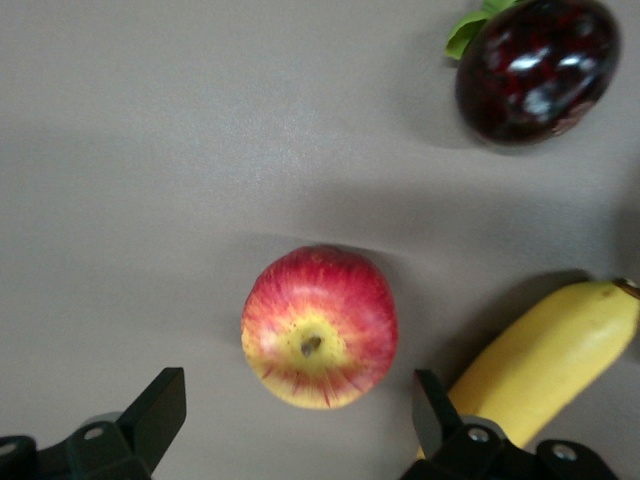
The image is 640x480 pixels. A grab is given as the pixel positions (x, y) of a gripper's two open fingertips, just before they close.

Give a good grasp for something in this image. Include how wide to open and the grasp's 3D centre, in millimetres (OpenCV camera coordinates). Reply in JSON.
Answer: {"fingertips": [[240, 279], [410, 348]], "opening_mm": 90, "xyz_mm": [1, 34, 190]}

